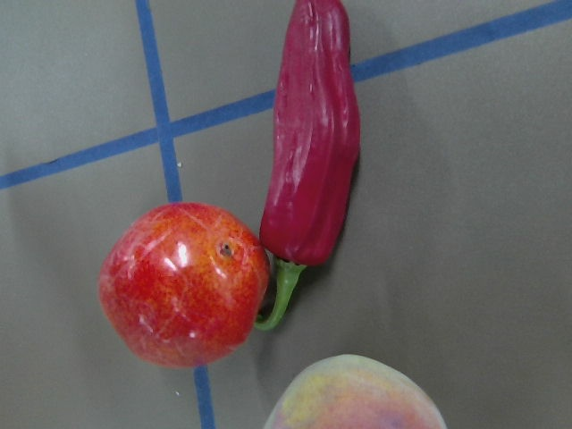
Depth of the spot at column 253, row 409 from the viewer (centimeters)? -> 23.2
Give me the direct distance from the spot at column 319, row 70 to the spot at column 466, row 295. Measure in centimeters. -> 12.6
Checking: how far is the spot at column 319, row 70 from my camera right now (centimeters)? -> 18.9
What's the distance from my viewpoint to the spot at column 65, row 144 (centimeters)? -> 28.2
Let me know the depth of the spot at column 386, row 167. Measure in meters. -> 0.208
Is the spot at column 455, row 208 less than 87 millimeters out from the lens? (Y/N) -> N
